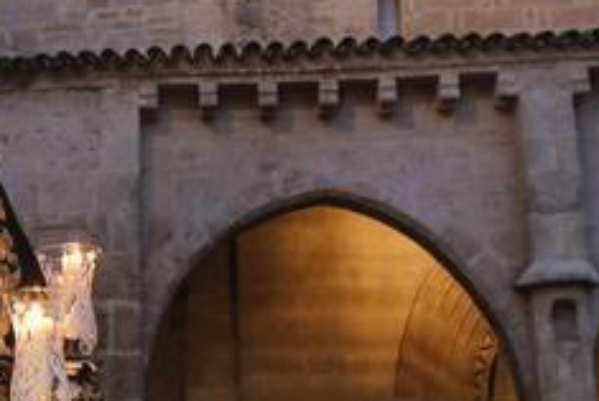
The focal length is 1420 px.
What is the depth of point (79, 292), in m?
3.826
